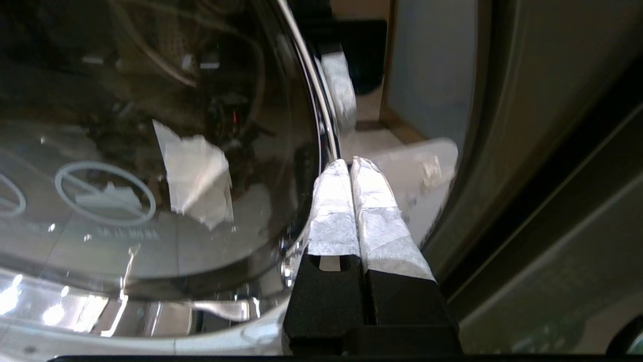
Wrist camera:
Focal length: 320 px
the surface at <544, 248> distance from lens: 24.7 centimetres.
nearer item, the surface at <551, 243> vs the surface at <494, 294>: The surface at <551, 243>.
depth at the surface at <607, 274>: 23.3 centimetres.
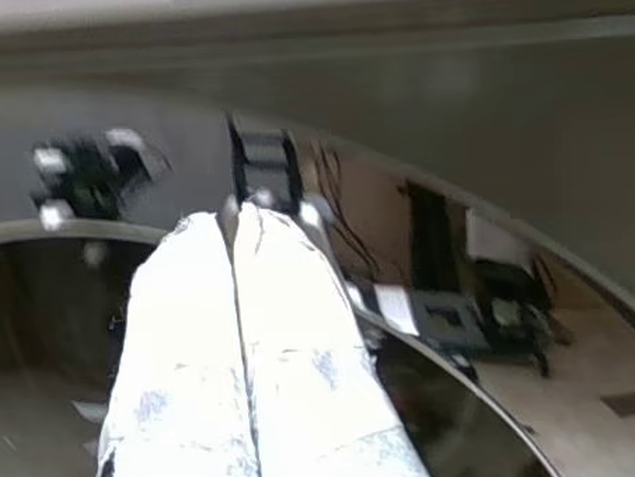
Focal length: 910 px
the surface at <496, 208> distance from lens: 31.3 centimetres.
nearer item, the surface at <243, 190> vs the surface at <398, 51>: The surface at <398, 51>.
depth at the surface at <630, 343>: 34.0 centimetres.
